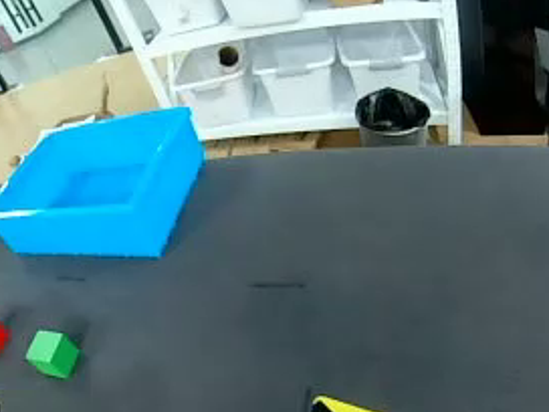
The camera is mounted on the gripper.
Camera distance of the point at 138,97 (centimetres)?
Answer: 236.1 cm
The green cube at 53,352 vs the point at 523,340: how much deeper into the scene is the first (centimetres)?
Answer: 4.4 cm
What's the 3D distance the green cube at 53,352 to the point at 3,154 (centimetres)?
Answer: 267.9 cm
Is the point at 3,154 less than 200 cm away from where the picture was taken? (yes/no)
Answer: no
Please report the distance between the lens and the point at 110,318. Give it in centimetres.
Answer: 35.4 cm
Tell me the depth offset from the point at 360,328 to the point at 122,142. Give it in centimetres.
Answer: 20.8 cm
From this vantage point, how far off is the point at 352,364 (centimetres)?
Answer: 27.9 cm
